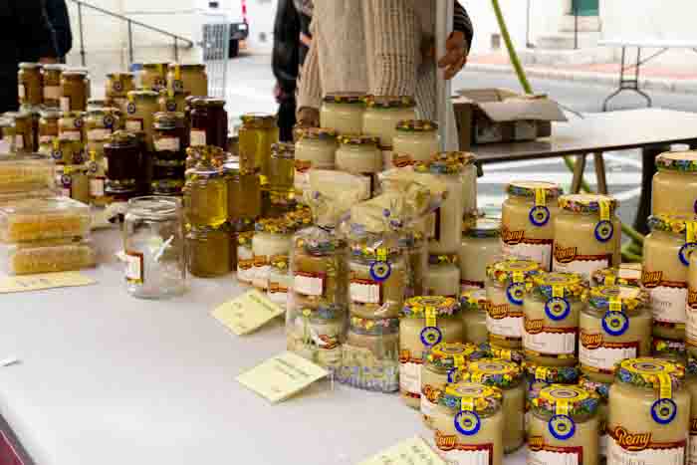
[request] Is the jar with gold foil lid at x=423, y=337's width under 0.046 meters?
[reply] No.
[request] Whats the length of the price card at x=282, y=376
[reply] It measures roughly 0.11 meters.
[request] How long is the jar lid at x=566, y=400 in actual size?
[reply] 0.07 meters or so.
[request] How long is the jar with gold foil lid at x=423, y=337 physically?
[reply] Probably 0.13 meters.
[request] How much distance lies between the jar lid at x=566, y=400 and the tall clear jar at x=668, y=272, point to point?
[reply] Roughly 0.20 meters in a straight line.
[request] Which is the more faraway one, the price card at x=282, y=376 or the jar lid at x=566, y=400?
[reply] It would be the price card.
